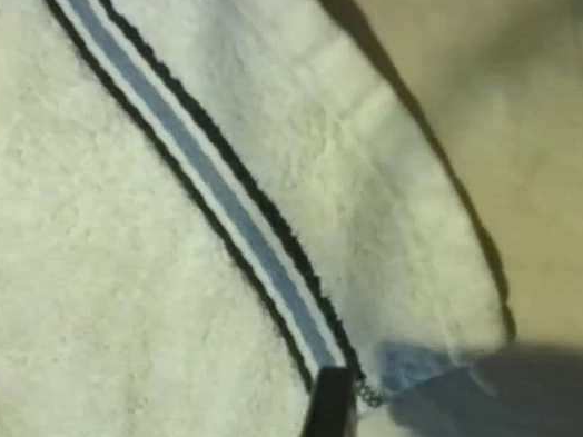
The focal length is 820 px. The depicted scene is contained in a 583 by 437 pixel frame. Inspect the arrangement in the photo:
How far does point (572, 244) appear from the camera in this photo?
156 mm

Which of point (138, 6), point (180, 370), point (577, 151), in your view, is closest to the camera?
point (577, 151)

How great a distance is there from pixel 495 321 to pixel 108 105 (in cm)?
9.8

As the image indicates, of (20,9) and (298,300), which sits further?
(20,9)

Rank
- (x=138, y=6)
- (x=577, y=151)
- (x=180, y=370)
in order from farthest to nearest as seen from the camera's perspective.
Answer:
(x=180, y=370) → (x=138, y=6) → (x=577, y=151)

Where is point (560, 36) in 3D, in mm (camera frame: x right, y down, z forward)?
(53, -36, 160)

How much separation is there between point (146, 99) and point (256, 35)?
0.104ft

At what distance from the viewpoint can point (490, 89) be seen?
0.526ft

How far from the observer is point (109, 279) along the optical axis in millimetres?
206

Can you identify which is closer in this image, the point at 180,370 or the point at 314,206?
the point at 314,206

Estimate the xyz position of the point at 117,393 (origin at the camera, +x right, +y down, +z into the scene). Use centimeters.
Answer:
(-4.3, 4.5, 21.2)

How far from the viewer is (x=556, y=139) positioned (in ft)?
0.517

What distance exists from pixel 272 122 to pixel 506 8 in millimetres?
52

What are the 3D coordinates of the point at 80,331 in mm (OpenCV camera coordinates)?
(-53, 29, 216)

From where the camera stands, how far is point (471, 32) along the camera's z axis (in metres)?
0.162

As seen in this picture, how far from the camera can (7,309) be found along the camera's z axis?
0.230 meters

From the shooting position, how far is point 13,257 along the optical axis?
22.2 cm

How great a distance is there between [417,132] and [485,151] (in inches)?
0.57

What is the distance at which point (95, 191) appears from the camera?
0.201 m

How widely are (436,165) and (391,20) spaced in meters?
0.031

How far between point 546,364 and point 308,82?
7.4cm

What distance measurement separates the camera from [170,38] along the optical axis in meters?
0.177

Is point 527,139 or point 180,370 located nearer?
point 527,139
